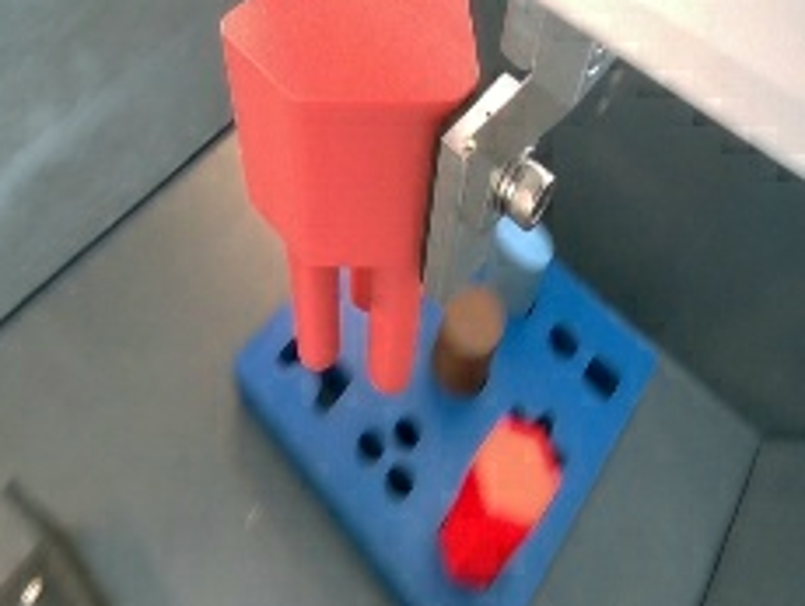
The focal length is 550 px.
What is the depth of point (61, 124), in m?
0.481
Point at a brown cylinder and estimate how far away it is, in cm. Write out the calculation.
Pixel: (474, 324)
Opposite edges: (439, 331), (495, 349)
Size in the image = √((495 - 439)² + (349 - 331)²) = 59 px
Physical size ≈ 3.7 cm
Distance = focal length · physical size / size in the image = 550 · 3.7 / 59 = 34.5 cm
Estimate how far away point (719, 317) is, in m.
0.421
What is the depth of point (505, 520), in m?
0.259
